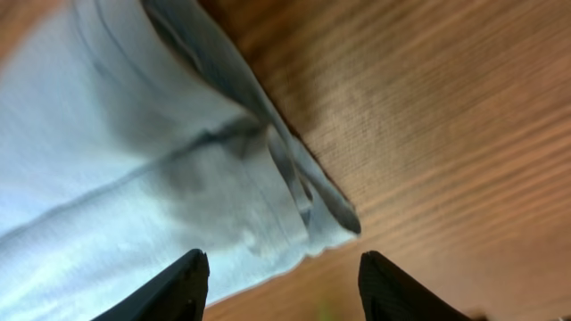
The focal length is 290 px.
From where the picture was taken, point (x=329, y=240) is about 15.6 cm away.
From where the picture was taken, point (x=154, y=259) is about 15.1 cm away.
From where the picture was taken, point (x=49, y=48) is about 8.9 cm away.
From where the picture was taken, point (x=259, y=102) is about 10.5 cm away.
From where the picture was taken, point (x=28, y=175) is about 11.7 cm away.
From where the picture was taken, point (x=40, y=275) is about 15.7 cm away.
